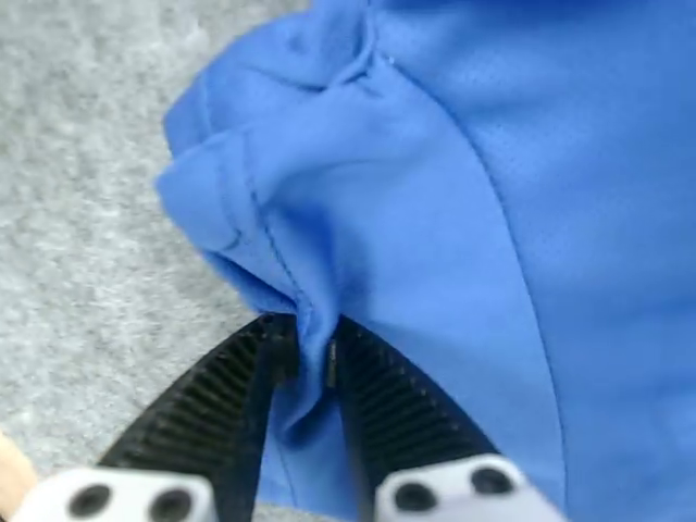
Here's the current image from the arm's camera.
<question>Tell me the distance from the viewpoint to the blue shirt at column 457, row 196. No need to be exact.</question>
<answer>10 centimeters</answer>
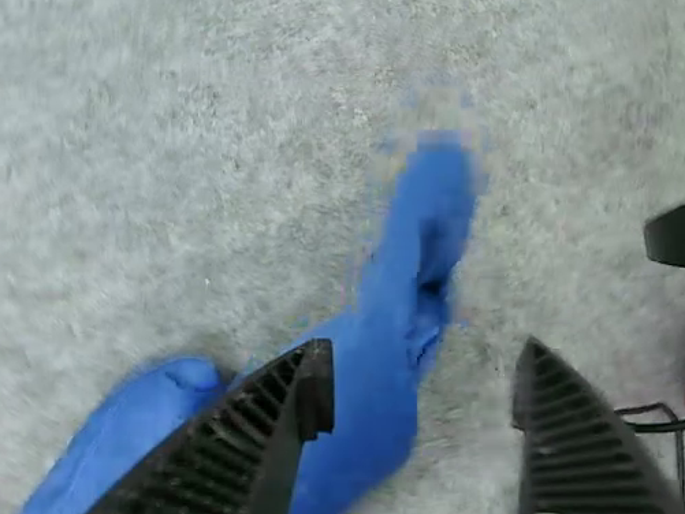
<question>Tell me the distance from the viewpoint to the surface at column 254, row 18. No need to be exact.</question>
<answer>38 centimeters</answer>
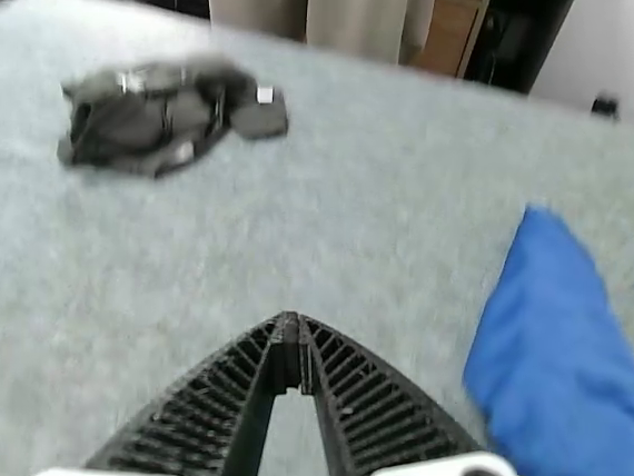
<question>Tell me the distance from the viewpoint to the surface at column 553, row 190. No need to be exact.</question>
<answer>41 centimeters</answer>
